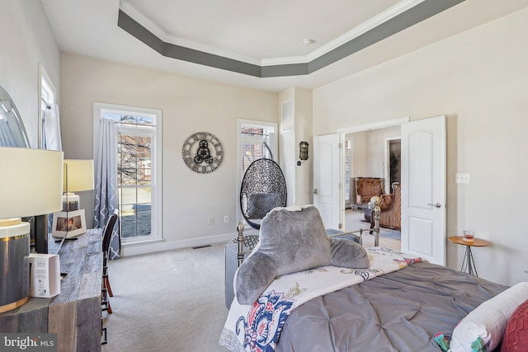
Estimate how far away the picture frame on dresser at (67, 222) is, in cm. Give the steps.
Endpoints: (52, 224), (86, 224)
Real size: about 30.2 cm
Size in pixels = 86 - 52 = 34 px
Focal length: about 270 px
Depth = focal length * real size / size in pixels = 270 * 30.2 / 34 = 239.8 cm
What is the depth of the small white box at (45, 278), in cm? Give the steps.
Endpoints: (44, 253), (44, 298)
Real size: about 19.4 cm
Size in pixels = 298 - 253 = 45 px
Depth = focal length * real size / size in pixels = 270 * 19.4 / 45 = 116.4 cm
